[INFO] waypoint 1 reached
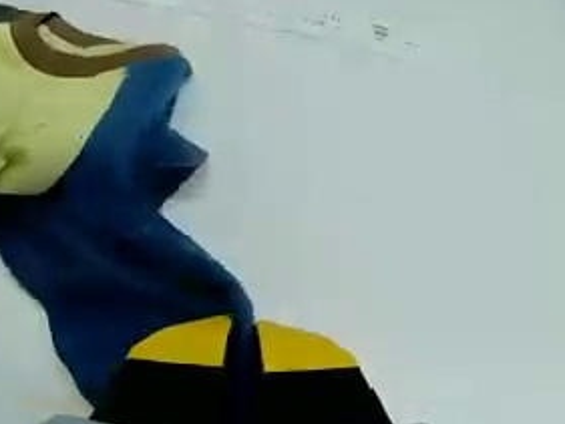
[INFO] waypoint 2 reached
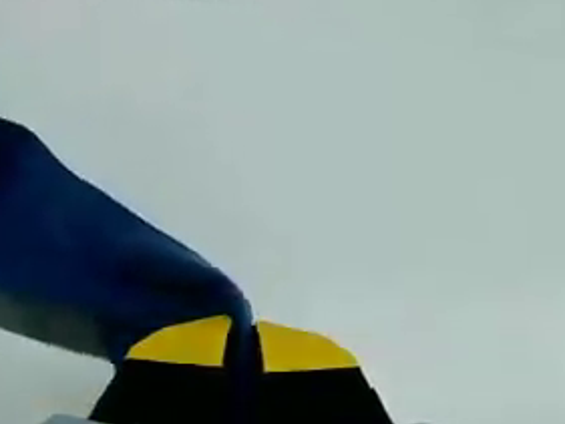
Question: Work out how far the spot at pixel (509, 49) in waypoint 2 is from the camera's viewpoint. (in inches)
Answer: 13.4 in.

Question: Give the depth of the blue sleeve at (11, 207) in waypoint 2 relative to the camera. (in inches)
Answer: 5.7 in.

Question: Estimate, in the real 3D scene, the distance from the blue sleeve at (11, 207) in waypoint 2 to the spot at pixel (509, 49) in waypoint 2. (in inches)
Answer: 16.0 in.

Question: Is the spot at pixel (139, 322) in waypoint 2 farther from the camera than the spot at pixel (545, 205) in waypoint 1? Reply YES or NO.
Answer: NO.

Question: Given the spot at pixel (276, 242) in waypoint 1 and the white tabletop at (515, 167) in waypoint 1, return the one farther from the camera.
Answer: The white tabletop at (515, 167) in waypoint 1.

